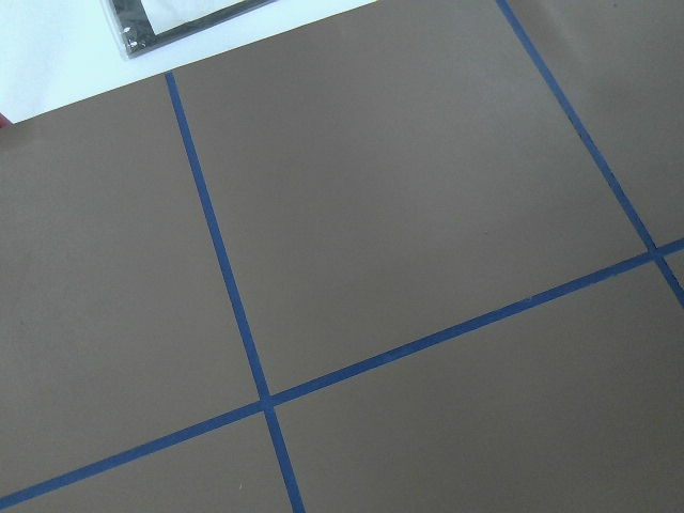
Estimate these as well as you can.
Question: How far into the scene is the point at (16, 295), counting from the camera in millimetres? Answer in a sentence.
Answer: Its depth is about 512 mm.

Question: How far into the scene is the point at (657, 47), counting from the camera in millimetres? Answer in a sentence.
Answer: Its depth is about 561 mm.

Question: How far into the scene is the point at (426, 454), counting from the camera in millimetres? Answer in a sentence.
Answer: Its depth is about 442 mm.

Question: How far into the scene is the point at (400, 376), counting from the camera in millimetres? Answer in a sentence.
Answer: Its depth is about 464 mm.

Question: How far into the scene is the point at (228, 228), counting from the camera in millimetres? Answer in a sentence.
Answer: Its depth is about 523 mm.

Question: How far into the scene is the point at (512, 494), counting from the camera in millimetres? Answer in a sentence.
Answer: Its depth is about 427 mm.

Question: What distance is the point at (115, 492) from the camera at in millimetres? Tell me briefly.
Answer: Roughly 447 mm.

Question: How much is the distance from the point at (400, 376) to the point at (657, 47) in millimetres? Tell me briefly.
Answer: Roughly 474 mm in a straight line.

